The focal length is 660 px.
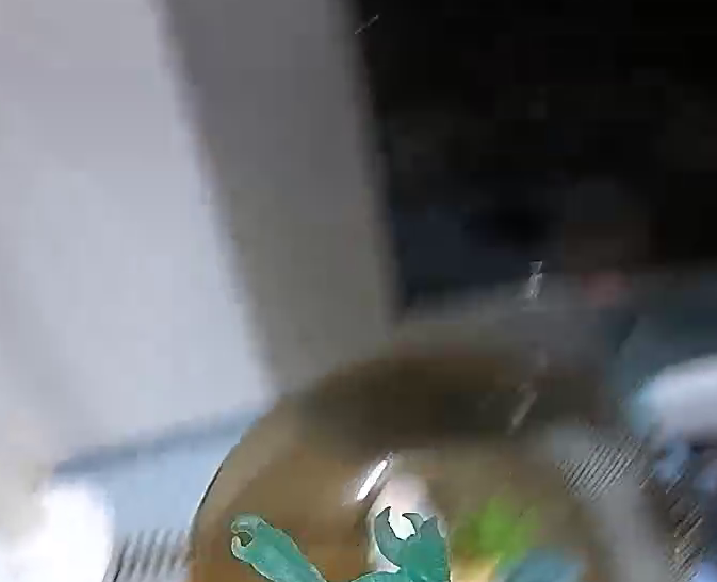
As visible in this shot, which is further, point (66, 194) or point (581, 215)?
point (66, 194)

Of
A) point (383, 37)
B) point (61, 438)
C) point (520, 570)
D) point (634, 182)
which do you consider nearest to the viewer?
point (383, 37)

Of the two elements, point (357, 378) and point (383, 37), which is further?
point (357, 378)

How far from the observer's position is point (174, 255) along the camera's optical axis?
0.402 metres

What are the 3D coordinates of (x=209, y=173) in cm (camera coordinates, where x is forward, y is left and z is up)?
(37.6, 8.5, 7.2)

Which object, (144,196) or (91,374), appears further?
(91,374)

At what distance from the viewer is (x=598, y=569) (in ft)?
1.142

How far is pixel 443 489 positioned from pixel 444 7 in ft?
0.983

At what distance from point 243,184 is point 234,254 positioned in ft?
0.158

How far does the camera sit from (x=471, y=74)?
0.253m

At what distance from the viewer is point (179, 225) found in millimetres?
392

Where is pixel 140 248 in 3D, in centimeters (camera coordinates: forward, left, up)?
(39.5, 13.4, 3.0)

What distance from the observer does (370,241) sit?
41.2cm

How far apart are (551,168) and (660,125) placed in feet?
0.182

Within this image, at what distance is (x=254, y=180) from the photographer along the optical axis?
0.382 metres

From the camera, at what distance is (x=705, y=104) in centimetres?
26.0

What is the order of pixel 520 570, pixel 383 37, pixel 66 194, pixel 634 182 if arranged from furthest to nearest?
pixel 66 194 → pixel 520 570 → pixel 634 182 → pixel 383 37

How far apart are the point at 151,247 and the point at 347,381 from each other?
15.1cm

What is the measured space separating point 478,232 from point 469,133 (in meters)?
0.048

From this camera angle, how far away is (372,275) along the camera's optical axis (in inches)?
16.78

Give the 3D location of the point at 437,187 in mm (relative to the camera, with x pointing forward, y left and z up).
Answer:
(279, -33, 45)

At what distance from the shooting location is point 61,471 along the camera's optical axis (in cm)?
48.7

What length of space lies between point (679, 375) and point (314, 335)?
0.806 feet
